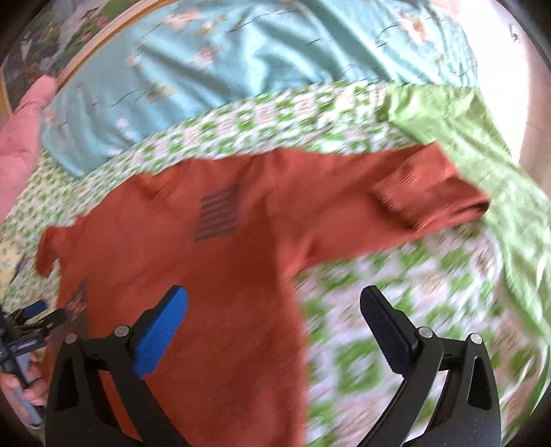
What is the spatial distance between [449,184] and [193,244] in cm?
33.3

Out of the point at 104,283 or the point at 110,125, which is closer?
the point at 104,283

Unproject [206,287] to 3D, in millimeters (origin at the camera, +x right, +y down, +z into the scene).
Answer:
(-68, 62, 202)

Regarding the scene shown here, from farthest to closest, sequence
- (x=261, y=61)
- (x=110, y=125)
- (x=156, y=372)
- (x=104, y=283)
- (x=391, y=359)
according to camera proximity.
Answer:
(x=110, y=125), (x=261, y=61), (x=104, y=283), (x=156, y=372), (x=391, y=359)

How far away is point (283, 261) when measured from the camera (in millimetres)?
187

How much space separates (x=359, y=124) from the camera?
1.047 feet

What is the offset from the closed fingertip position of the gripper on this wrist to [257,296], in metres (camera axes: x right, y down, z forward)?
(-0.015, 0.024, 0.047)

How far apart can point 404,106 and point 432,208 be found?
25.4 cm

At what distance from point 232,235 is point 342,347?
163 millimetres

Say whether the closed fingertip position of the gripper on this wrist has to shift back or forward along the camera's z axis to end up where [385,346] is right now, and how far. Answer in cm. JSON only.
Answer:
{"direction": "back", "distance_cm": 5.7}

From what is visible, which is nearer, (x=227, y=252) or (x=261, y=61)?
(x=227, y=252)

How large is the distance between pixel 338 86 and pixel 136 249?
45.1 centimetres

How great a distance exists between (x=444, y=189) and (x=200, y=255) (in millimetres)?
303

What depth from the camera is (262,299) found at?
6.81 inches

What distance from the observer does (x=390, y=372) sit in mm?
112

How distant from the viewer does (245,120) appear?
1.150 ft

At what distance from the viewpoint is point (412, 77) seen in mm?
280

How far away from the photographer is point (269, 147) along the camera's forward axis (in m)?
0.321

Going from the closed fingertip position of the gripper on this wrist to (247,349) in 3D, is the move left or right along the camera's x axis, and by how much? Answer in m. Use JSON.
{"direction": "left", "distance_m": 0.022}

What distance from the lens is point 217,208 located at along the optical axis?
275mm

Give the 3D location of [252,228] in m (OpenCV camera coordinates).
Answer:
(-0.023, 0.002, 0.230)

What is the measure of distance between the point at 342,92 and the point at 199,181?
297 mm

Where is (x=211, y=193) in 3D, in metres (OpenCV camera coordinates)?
(-0.089, -0.048, 0.293)

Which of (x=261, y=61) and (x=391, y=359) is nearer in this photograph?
(x=391, y=359)

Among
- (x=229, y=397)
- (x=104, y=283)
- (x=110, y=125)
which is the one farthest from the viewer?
(x=110, y=125)

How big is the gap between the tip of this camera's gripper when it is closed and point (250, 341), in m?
0.066

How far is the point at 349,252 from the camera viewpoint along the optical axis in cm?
18.7
